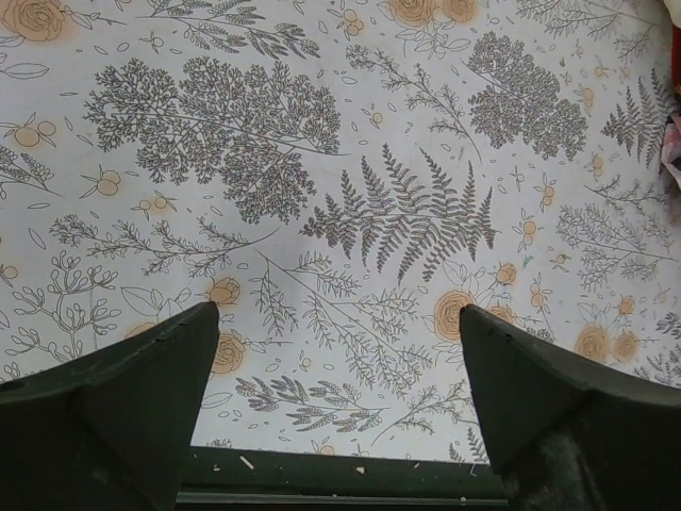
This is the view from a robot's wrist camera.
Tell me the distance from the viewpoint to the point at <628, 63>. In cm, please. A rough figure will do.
37 cm from the camera.
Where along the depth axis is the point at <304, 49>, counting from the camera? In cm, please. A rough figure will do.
The point at <304, 49> sits about 28 cm away.
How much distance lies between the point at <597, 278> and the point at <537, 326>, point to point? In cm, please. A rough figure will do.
I get 8 cm.
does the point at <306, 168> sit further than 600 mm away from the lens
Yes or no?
no
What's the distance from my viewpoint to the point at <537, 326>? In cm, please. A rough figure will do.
The camera is 35 cm from the point at <537, 326>.
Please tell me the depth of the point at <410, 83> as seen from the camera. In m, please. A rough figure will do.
The depth is 0.30 m.
